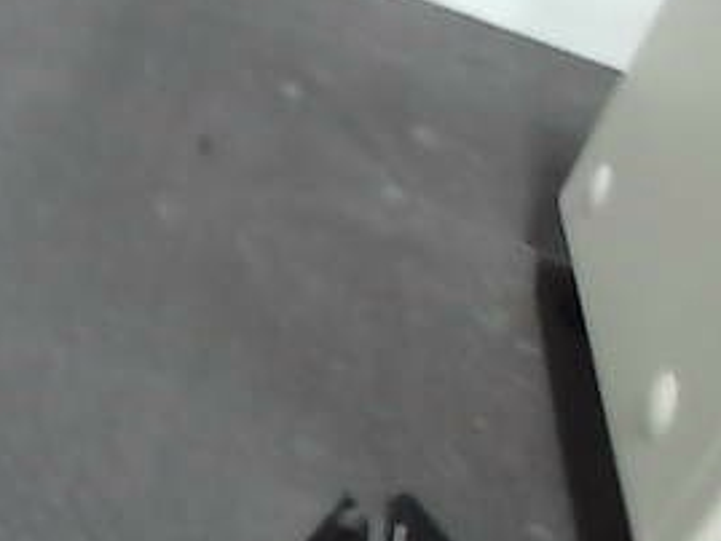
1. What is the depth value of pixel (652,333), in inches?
13.3in
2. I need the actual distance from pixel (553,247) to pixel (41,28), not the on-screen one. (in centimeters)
22.8cm
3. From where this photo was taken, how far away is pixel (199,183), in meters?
0.439m
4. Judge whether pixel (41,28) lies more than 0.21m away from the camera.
Yes
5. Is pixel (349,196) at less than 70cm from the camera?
Yes
